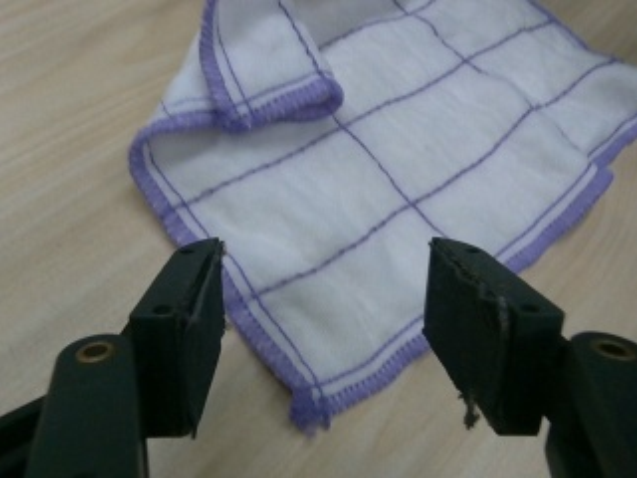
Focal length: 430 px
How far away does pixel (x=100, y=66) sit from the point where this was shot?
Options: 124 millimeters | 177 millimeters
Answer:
177 millimeters
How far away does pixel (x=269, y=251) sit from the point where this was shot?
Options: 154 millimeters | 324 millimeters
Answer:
154 millimeters
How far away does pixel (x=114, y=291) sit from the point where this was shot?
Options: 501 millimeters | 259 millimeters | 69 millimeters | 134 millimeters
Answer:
134 millimeters
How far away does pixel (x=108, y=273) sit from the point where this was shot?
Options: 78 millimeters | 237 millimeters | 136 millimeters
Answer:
136 millimeters
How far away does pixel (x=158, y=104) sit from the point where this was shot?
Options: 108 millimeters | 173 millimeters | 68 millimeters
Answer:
173 millimeters
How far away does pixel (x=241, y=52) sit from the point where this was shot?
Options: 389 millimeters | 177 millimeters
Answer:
177 millimeters
